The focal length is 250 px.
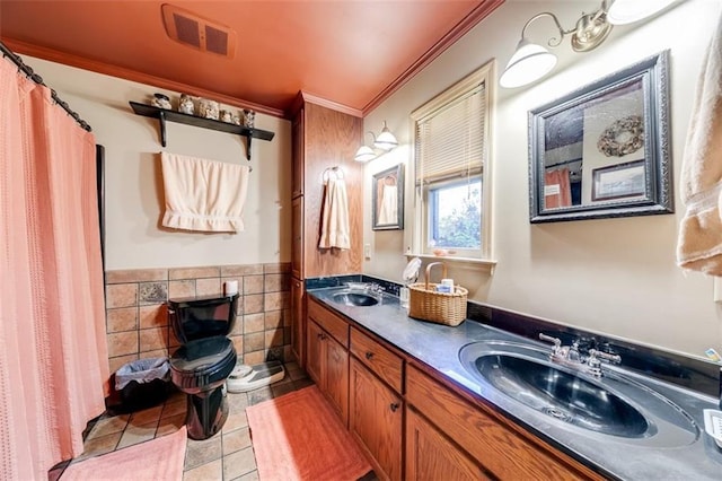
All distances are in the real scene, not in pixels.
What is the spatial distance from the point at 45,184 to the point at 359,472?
211 centimetres

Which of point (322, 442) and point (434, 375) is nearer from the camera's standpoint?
point (434, 375)

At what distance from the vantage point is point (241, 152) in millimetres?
2230

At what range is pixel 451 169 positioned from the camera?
1.53 metres

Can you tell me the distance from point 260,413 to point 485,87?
2445 millimetres

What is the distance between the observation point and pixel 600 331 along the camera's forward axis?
92 centimetres

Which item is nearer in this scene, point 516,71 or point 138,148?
point 516,71

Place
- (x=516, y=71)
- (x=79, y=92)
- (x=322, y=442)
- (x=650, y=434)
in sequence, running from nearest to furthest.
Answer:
(x=650, y=434) < (x=516, y=71) < (x=322, y=442) < (x=79, y=92)

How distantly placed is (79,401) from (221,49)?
2233 mm

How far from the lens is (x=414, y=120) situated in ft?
5.83

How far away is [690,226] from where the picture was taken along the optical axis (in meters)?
0.59

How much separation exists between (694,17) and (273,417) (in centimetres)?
262

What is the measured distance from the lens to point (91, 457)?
1.36 meters

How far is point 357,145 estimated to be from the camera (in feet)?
7.79

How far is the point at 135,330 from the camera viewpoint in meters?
1.86

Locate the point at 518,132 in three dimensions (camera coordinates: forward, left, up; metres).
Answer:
(1.18, -0.74, 0.51)

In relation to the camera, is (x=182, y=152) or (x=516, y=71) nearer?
(x=516, y=71)

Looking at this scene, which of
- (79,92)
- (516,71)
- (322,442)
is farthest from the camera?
(79,92)

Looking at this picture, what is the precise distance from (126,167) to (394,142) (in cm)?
199

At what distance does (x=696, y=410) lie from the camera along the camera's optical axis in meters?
0.66

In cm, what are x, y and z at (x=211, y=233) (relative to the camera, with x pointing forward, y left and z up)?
(212, 127, 6)

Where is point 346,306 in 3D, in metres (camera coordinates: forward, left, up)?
(1.63, 0.09, -0.43)

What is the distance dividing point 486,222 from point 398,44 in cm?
126
